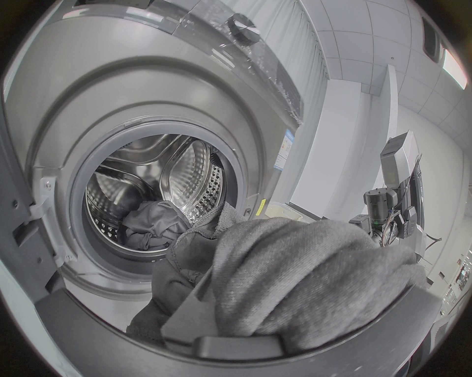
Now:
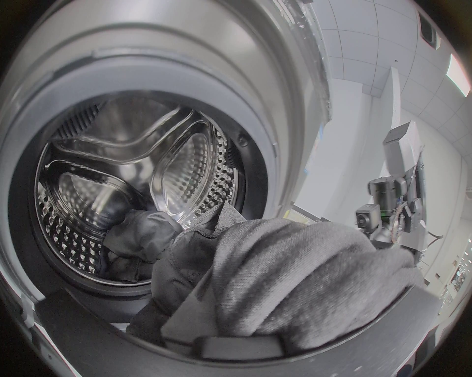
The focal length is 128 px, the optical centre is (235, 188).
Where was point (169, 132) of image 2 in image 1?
[174, 140]
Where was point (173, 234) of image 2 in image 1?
[177, 217]
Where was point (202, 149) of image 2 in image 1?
[201, 152]
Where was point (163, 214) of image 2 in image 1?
[169, 203]
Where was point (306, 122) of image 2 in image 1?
[265, 132]
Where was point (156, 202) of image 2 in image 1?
[164, 196]
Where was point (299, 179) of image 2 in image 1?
[270, 174]
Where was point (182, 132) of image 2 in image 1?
[184, 139]
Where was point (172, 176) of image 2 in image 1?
[177, 176]
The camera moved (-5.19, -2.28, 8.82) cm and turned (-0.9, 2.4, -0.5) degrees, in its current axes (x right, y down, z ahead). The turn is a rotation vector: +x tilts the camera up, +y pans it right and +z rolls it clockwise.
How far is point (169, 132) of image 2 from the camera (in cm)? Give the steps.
Same point in image 1: (174, 140)
Lens distortion: too large to triangulate
Depth by eye ≈ 29.5 cm
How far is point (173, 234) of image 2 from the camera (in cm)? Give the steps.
Same point in image 1: (177, 217)
Lens distortion: too large to triangulate
Depth by eye ≈ 25.1 cm
